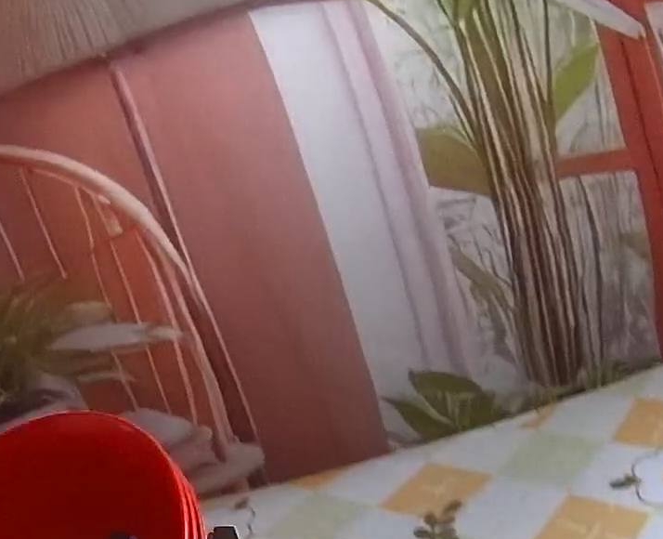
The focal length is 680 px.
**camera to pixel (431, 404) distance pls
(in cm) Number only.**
61.7

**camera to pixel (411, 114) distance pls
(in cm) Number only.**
55.3

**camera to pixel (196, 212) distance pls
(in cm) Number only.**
53.4

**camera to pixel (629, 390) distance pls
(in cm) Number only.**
47.6

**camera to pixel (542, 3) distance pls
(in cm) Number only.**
53.8

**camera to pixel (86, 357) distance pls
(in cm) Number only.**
55.5

